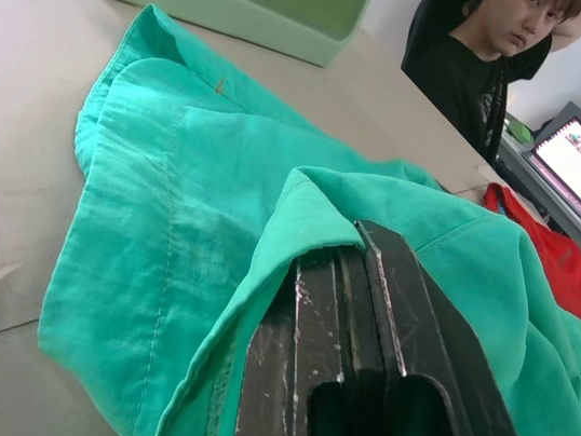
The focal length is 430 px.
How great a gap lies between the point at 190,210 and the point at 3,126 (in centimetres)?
8.4

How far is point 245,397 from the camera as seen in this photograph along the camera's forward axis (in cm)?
5.6

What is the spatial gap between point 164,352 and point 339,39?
1.312 feet

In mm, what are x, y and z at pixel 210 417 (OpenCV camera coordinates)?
(-18, 44, 94)

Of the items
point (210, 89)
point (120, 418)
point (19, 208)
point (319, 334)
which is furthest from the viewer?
point (210, 89)

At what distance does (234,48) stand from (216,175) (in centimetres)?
21.3

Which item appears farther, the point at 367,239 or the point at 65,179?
the point at 65,179

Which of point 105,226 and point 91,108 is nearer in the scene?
point 105,226

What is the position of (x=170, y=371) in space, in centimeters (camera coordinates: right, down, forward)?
(-3.3, 4.2, 11.7)

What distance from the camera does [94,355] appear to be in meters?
0.117

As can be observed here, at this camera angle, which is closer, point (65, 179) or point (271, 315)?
point (271, 315)

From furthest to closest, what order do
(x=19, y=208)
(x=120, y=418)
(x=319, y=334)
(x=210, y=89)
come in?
(x=210, y=89) → (x=19, y=208) → (x=120, y=418) → (x=319, y=334)

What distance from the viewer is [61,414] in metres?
0.111

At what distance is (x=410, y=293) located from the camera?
0.064 metres

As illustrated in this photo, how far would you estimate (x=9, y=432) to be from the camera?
105mm

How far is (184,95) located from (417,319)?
0.644 ft

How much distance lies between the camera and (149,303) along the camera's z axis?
131 millimetres

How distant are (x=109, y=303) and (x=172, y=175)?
65 mm

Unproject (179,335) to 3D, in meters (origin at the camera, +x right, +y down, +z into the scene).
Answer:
(-0.032, 0.034, 0.124)

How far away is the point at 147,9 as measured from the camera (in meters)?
0.248

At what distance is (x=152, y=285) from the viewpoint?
0.135 meters

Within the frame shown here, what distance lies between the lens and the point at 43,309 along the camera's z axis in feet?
0.389
